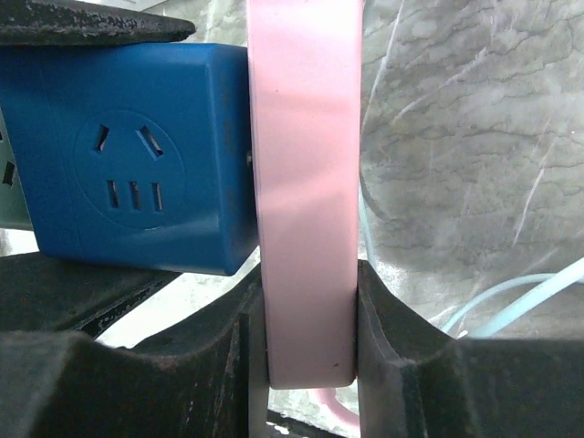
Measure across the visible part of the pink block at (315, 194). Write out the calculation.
Physical size ≈ 2.6 cm
Opposite edges: (255, 194), (358, 194)
Size in the image = 358 - 255 = 103 px
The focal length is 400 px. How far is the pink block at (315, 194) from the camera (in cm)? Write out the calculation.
Depth = focal length · physical size / size in the image = 400 · 2.6 / 103 = 10.1 cm
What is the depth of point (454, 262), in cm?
17.1
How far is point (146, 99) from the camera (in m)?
0.09
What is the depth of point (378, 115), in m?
0.17
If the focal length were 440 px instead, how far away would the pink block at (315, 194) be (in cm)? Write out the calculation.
Depth = focal length · physical size / size in the image = 440 · 2.6 / 103 = 11.1 cm
